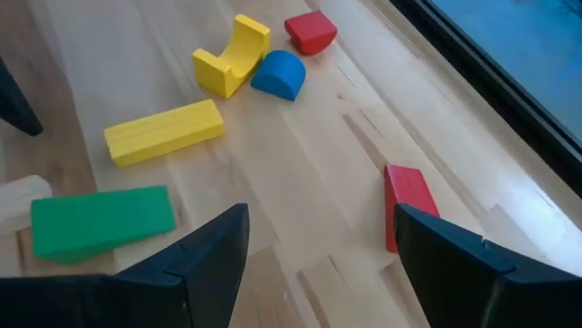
[request] With +z pointing forward from the camera, does the green block near <84, 224> have the greater z coordinate compared with the blue arch block near <279, 76>?
[reply] no
[request] Which horizontal direction in the camera image points from the green block near <84, 224> toward the red block near <312, 31>: right or left?
[reply] right
[request] If the green block near <84, 224> slid sideways at a constant speed, which way, left or right, would get it out of the photo later?
[reply] right
